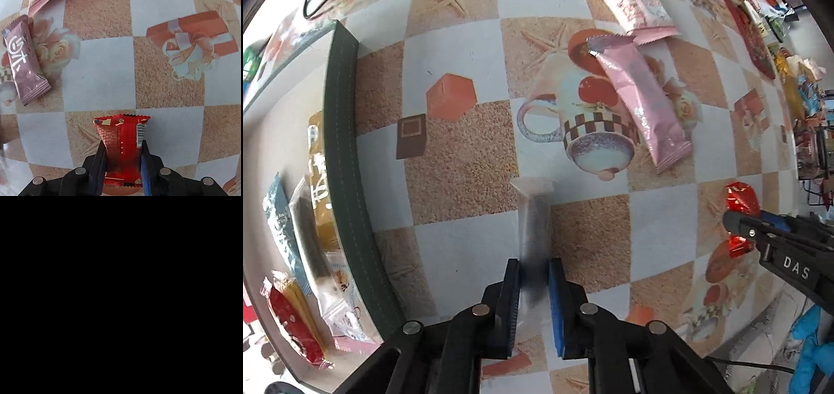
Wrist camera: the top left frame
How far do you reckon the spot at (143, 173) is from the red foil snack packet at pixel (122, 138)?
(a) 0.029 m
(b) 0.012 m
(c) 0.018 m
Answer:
(a)
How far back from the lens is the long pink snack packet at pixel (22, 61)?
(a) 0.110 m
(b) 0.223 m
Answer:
(a)
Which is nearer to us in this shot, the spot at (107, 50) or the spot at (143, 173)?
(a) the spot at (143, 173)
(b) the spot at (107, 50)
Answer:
(a)
